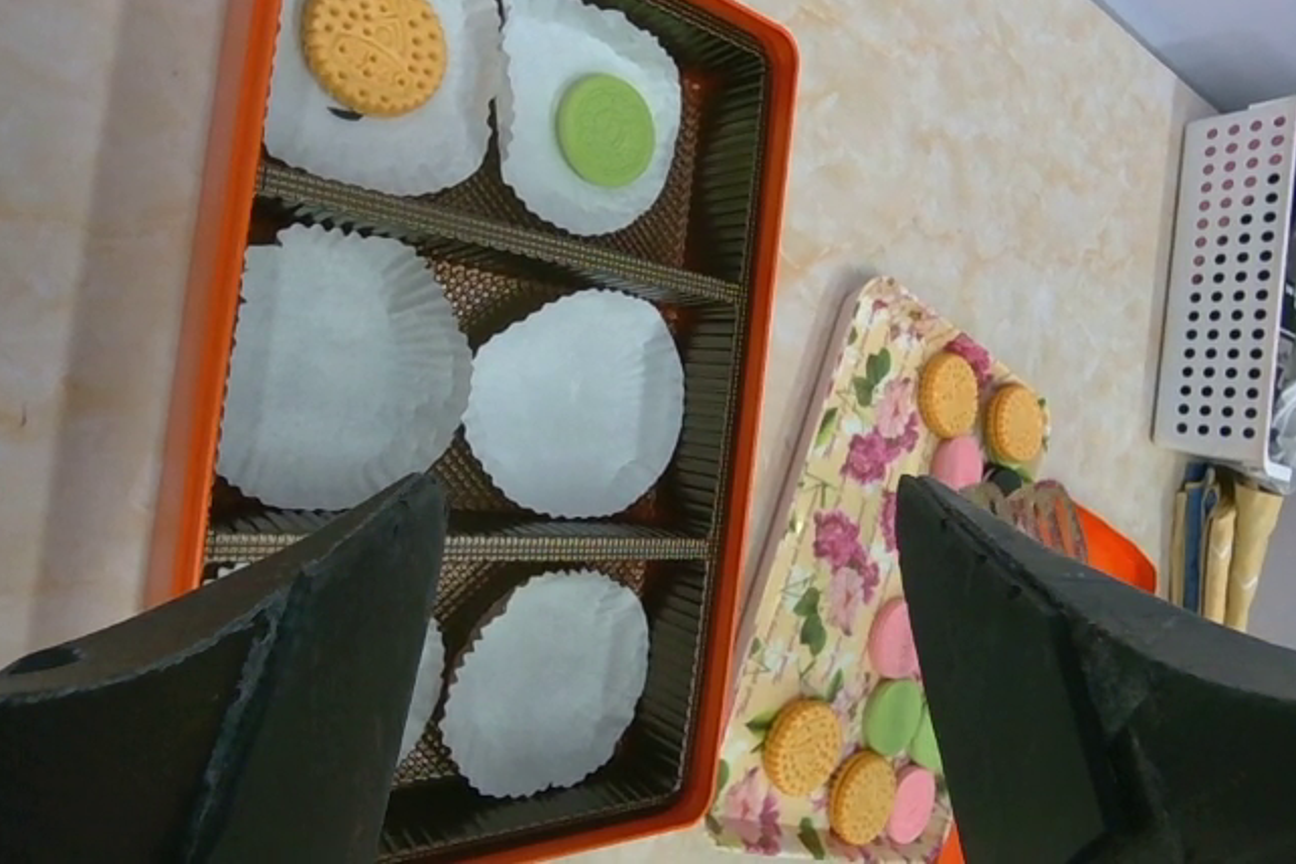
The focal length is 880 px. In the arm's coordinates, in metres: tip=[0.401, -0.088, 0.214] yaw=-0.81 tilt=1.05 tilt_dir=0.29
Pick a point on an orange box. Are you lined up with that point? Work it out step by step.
Orange box: at (210, 299)
Spot straight below the gripper: (325, 440)
Gap right in the picture ≈ -0.045 m
Gap up in the picture ≈ 0.041 m
Picture right, in the arm's axes = (cos(yaw), sin(yaw)) = (cos(-0.81), sin(-0.81)) = (0.689, -0.724)
Picture up, in the arm's axes = (-sin(yaw), cos(yaw)) = (0.724, 0.689)
Move = gap right · picture right + gap up · picture up = -0.045 · (0.689, -0.724) + 0.041 · (0.724, 0.689) = (-0.001, 0.061) m
New position = tip + move = (0.401, -0.088) + (-0.001, 0.061) = (0.400, -0.027) m
Distance to move = √((-0.001)² + 0.061²) = 0.061 m
Lined up (within 0.02 m)? 0.061 ≥ 0.02, so no
